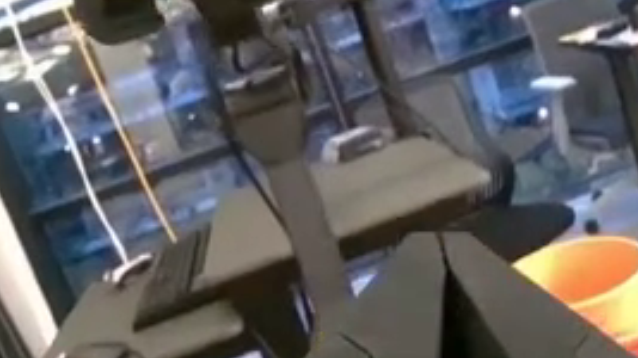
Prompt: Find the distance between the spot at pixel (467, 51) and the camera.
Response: 370.7 centimetres.

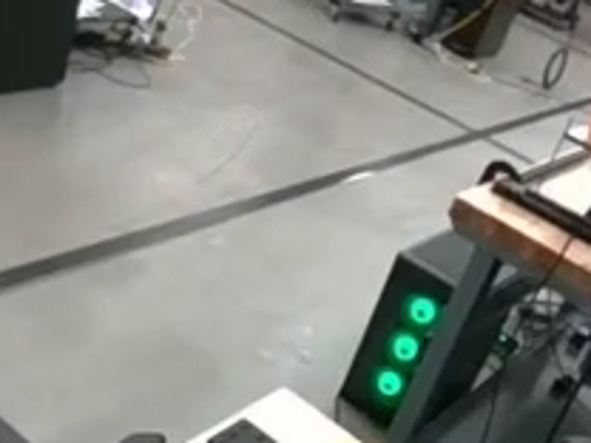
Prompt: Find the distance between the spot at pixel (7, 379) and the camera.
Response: 227.2 centimetres.

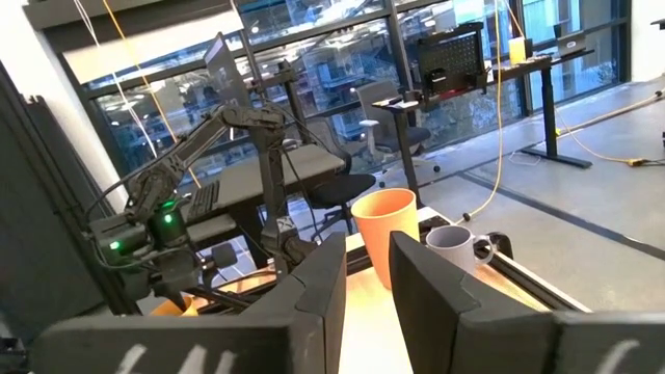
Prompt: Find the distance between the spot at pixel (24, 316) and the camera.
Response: 231.2 centimetres.

